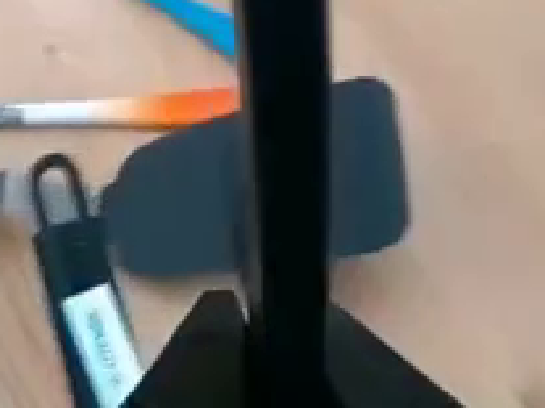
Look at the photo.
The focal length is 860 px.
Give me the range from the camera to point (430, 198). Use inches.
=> About 14.3 in.
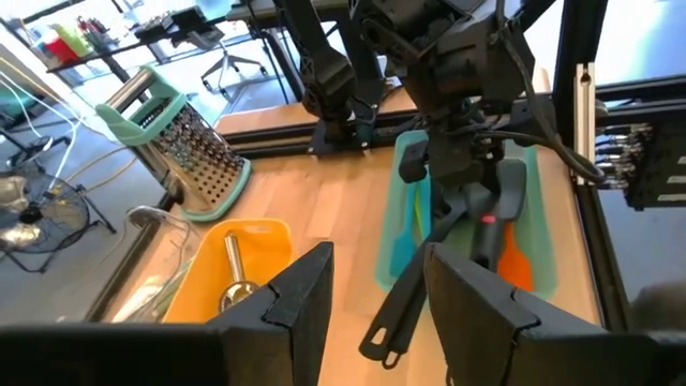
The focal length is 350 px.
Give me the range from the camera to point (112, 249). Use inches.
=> About 85.0 in.
